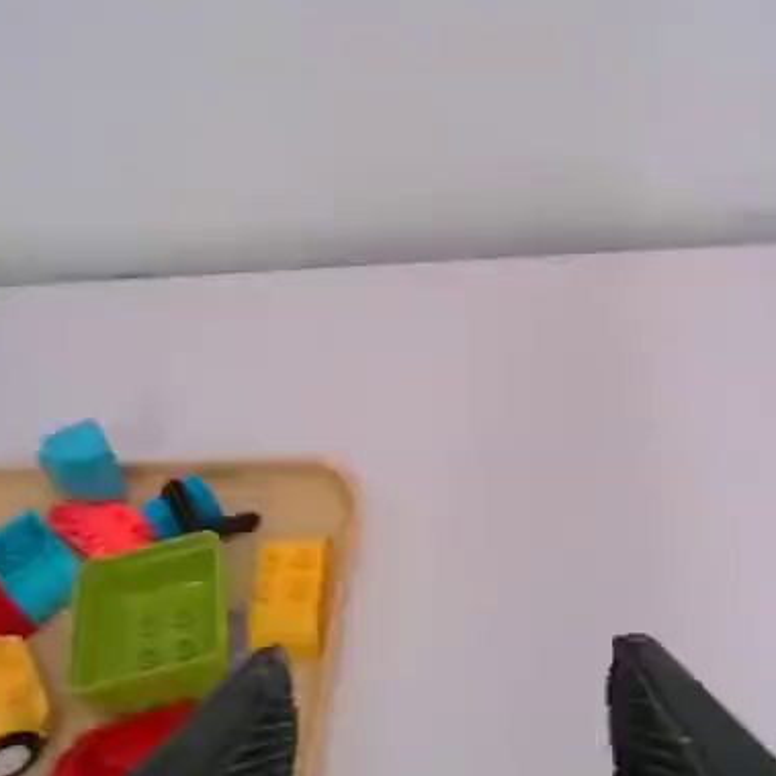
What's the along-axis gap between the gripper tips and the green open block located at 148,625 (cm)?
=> 19.3 cm
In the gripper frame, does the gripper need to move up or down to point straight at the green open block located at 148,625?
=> down
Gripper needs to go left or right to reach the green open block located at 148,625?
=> left
